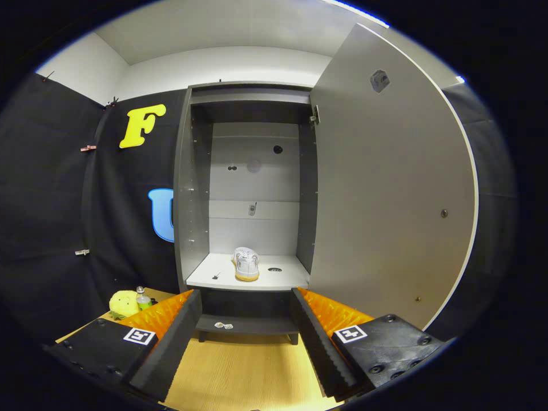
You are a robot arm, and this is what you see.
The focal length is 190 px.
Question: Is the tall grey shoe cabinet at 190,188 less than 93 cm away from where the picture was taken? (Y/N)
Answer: Y

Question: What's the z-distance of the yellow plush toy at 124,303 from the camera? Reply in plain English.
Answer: I'd say 43.1 cm.

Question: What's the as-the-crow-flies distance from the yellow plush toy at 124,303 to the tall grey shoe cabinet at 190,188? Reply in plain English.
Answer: Roughly 57.0 cm.

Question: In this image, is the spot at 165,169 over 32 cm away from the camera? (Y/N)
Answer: Y

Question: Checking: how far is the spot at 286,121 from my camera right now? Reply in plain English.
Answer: Estimated at 64.6 cm.

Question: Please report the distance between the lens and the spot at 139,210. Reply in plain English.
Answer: About 73.4 cm.

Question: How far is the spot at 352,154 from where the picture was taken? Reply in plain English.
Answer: 29.5 cm or so.

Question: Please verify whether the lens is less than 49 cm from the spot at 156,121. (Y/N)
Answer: N

